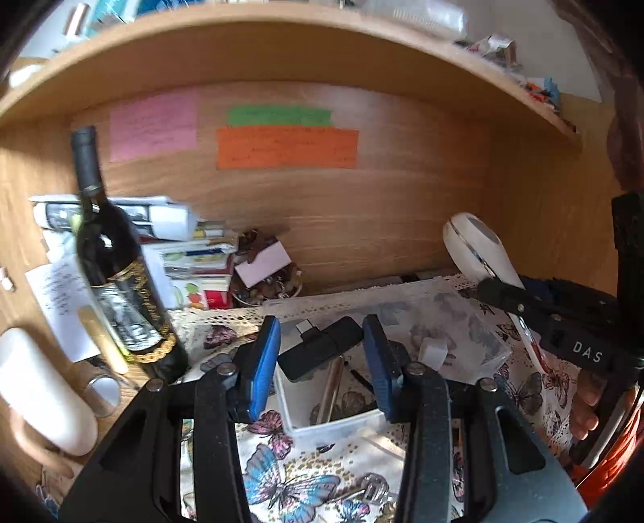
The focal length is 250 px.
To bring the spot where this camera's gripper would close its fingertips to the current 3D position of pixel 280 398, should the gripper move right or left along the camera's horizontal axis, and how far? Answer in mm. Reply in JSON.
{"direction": "left", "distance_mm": 33}

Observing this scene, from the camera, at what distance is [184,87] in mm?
233

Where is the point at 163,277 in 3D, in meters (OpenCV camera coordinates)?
(-0.175, 0.019, 0.232)

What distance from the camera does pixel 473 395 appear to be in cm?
6.2

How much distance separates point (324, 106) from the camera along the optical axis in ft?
1.00

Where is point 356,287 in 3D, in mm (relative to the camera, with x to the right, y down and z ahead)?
(63, 49, 443)

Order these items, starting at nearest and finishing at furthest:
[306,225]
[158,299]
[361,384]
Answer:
[158,299], [361,384], [306,225]

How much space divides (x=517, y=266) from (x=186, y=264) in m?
0.55

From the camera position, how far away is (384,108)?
0.32 m

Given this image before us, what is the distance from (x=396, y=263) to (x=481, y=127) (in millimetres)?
343

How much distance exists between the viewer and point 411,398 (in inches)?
2.59

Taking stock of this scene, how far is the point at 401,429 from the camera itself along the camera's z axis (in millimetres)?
210

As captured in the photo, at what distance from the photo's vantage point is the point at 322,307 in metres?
0.38

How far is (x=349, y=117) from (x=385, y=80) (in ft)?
0.33

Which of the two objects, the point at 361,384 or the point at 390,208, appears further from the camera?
the point at 390,208

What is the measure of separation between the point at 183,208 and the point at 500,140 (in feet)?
1.86

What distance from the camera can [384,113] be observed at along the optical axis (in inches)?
12.91

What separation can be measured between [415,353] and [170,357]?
31.3cm

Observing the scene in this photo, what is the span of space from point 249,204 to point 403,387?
33.7cm

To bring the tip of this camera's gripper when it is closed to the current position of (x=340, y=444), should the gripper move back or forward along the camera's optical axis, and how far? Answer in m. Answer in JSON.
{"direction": "forward", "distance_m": 0.066}

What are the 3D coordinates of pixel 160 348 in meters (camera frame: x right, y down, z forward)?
(-0.175, 0.096, 0.215)

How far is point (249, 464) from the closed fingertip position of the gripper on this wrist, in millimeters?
178

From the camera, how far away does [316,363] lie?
11.1 cm

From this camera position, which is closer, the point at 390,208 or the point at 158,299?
the point at 158,299

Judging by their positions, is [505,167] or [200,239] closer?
[200,239]

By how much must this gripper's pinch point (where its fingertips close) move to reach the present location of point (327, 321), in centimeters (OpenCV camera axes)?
(0.9, 5.4, 22.4)

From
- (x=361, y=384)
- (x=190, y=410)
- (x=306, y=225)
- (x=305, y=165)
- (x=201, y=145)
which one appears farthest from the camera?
(x=306, y=225)
